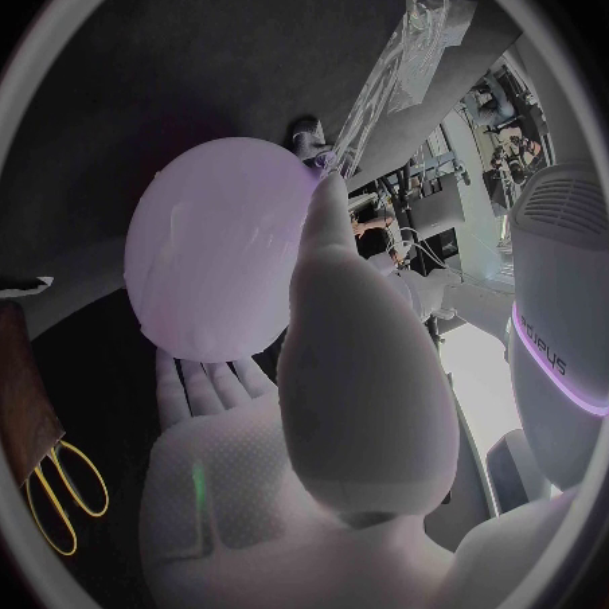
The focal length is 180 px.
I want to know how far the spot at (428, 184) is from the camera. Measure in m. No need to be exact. 1.13 metres.
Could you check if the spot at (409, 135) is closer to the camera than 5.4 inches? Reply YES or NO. NO.
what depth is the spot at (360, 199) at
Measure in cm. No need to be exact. 134 centimetres.
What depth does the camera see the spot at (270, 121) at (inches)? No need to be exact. 5 inches.
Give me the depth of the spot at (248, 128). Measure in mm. 123 millimetres.
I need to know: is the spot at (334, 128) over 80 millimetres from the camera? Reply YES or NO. YES.
